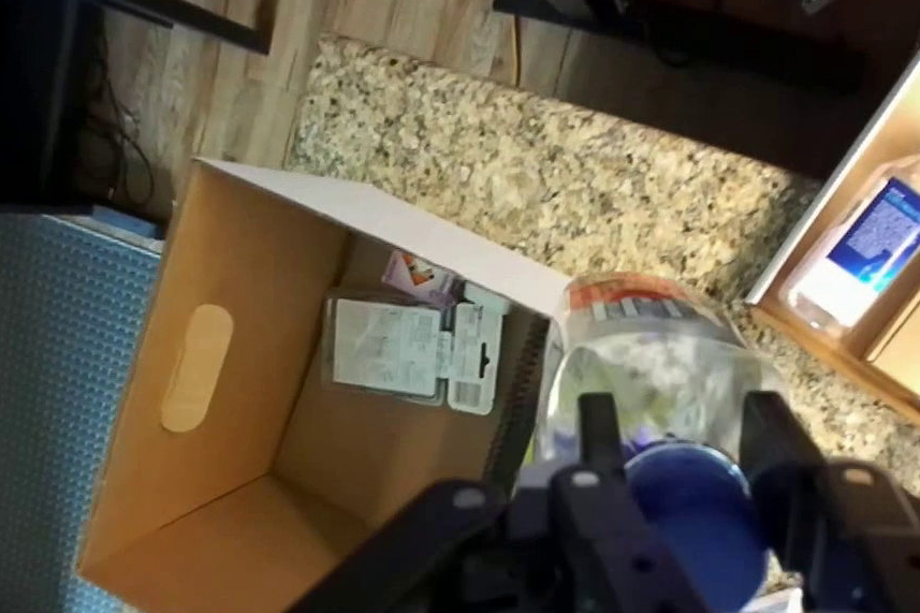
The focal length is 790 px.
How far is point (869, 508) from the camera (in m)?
0.12
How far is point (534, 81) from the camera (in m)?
1.55
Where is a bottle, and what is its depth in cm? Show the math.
Location: (869, 244)
Edge pixels: (855, 198), (917, 250)
Apparent size = √((917 − 855)² + (250 − 198)²) = 81 px
Actual size ≈ 6.0 cm
Distance = focal length × actual size / apparent size = 790 × 6.0 / 81 = 58.5 cm
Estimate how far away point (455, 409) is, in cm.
75.3
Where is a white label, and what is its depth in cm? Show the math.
Location: (388, 335)
Edge pixels: (334, 342), (438, 353)
Apparent size = √((438 − 334)² + (353 − 342)²) = 105 px
Actual size ≈ 10.2 cm
Distance = focal length × actual size / apparent size = 790 × 10.2 / 105 = 76.7 cm
